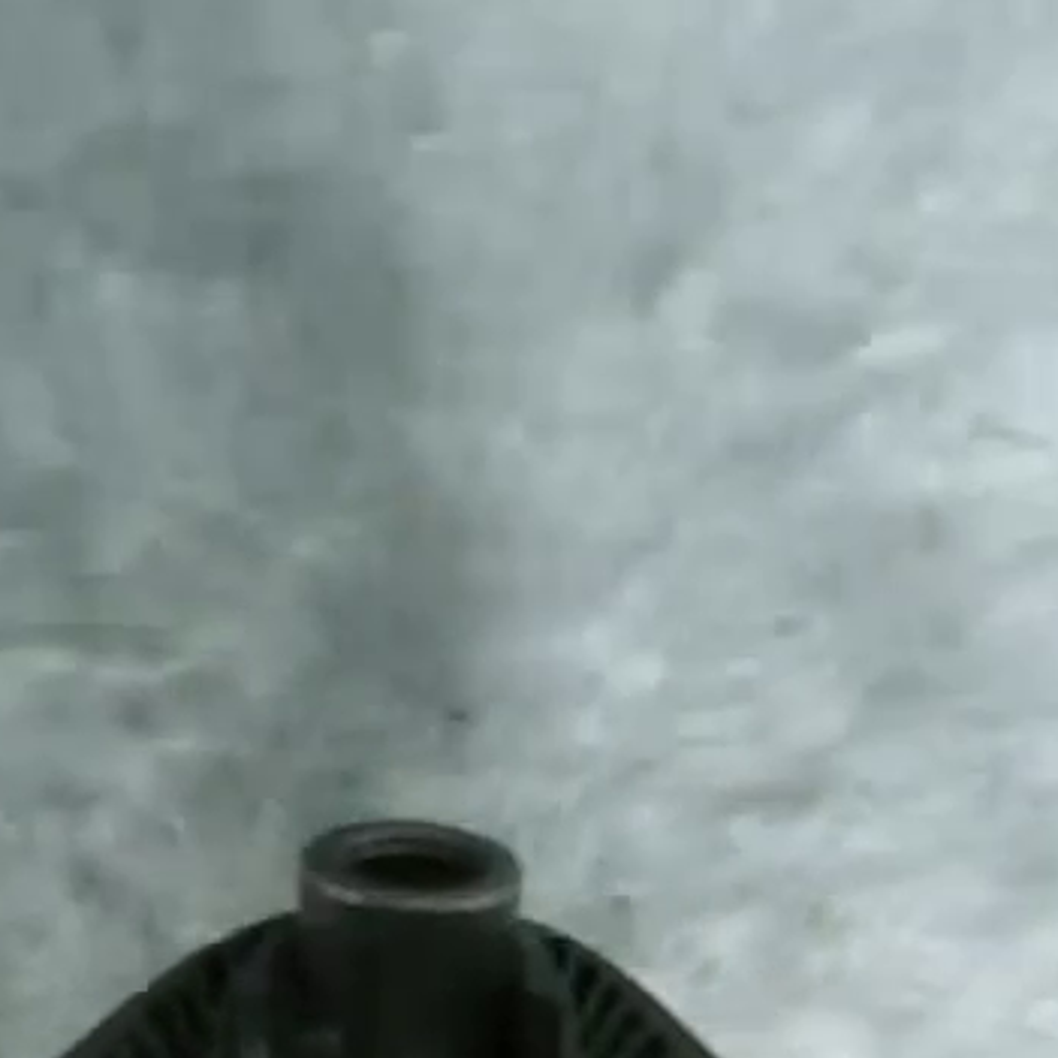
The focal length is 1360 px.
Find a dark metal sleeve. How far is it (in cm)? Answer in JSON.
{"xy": [402, 1035], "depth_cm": 11.0}
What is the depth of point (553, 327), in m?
0.131
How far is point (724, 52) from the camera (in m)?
0.126
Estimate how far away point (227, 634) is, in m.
0.139
